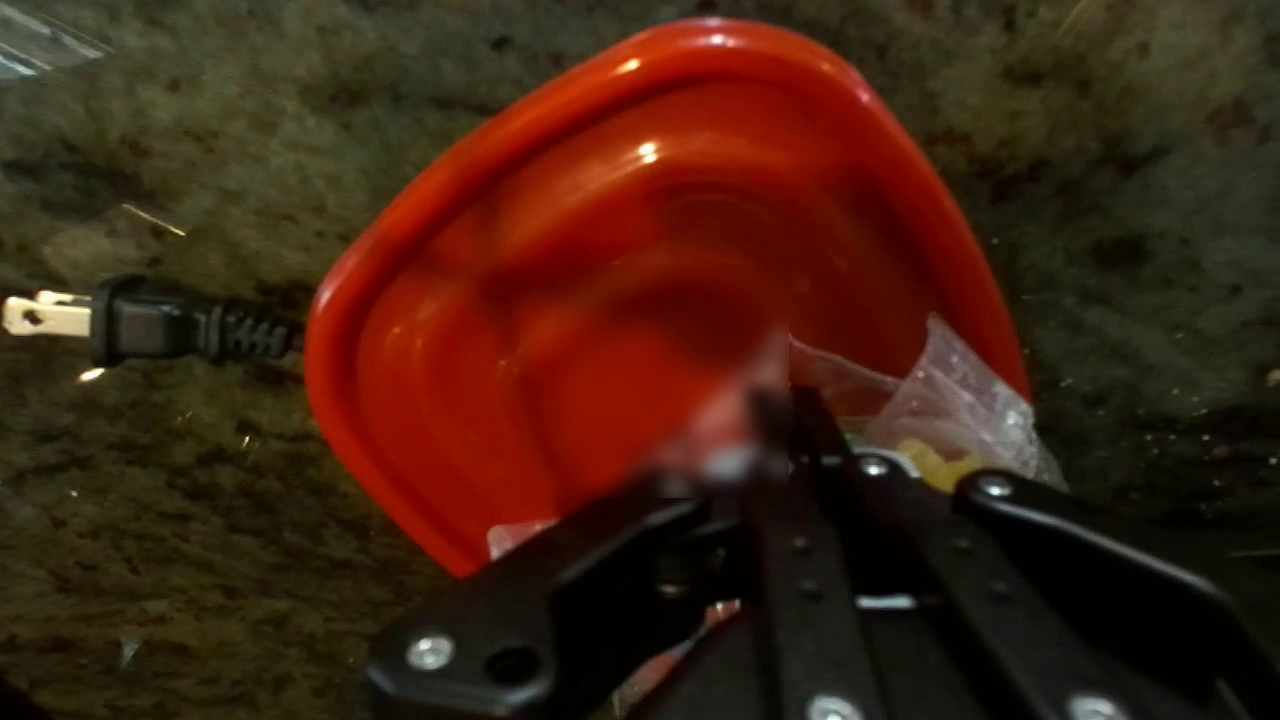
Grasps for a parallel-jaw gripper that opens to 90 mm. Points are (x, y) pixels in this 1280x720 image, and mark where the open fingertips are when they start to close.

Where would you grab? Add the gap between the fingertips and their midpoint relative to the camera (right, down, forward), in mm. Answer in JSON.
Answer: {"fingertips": [[214, 239], [223, 377]], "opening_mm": 37, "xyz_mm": [-101, -12, 174]}

